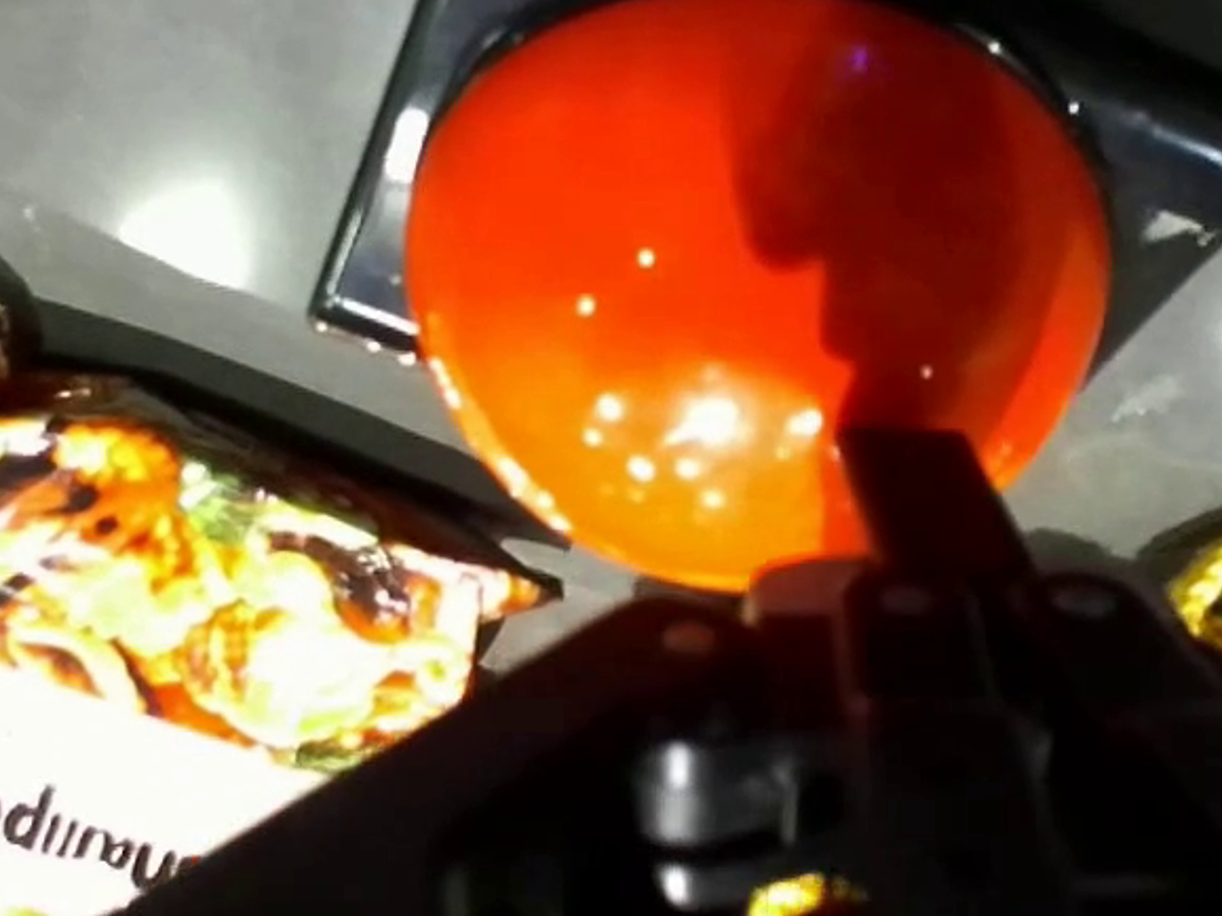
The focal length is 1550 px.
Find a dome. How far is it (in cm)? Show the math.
Position in the image: (632, 250)
Edge pixels: (451, 412), (1056, 118)
Size in pixels = sqrt((1056 - 451)^2 + (412 - 118)^2) = 673 px
Physical size: about 8.2 cm
Depth = focal length * physical size / size in pixels = 1550 * 8.2 / 673 = 18.9 cm
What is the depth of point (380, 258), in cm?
22.2
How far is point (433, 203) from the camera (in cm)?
19.2
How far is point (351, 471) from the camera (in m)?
0.369
